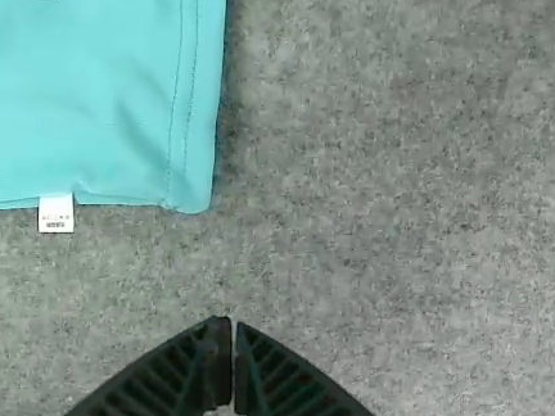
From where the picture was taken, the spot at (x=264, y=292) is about 26.1 cm away.
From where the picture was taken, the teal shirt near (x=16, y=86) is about 23.1 cm away.
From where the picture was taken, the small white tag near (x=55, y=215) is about 24.4 cm away.
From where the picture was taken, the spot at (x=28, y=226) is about 24.6 cm away.
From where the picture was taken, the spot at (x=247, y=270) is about 25.8 cm away.
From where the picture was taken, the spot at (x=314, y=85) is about 24.7 cm away.
